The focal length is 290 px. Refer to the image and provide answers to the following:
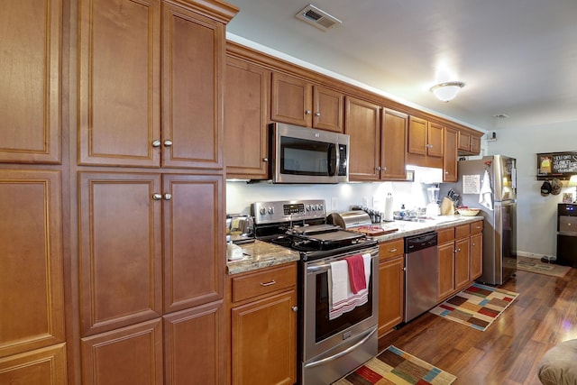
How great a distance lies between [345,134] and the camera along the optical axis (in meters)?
2.62

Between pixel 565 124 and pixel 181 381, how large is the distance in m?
6.66

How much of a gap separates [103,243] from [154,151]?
448mm

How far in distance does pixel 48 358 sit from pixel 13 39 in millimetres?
1176

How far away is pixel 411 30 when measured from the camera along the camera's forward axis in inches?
80.3

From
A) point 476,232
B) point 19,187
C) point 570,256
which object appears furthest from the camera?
point 570,256

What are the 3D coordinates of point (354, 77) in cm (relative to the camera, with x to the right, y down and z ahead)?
(70, -122, 308)

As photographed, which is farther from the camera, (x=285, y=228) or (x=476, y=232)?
(x=476, y=232)

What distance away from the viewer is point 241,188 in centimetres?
231

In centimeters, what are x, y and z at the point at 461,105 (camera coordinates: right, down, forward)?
(238, -120, 398)

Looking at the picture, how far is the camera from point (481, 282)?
159 inches

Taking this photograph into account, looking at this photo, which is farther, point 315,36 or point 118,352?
point 315,36

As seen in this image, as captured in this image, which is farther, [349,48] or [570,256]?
[570,256]

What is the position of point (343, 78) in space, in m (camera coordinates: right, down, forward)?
(0.59, -1.20, 3.07)

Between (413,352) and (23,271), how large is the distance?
8.55ft

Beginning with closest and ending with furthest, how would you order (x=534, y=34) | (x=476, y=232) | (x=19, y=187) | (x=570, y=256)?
(x=19, y=187) < (x=534, y=34) < (x=476, y=232) < (x=570, y=256)

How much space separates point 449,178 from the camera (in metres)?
4.04

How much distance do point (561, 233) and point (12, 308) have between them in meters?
6.77

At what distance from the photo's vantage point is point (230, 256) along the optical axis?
1671 millimetres

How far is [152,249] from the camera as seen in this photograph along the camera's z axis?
1315mm

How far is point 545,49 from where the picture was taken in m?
2.33

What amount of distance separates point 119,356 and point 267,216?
1.34 m

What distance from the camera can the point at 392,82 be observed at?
3.13m
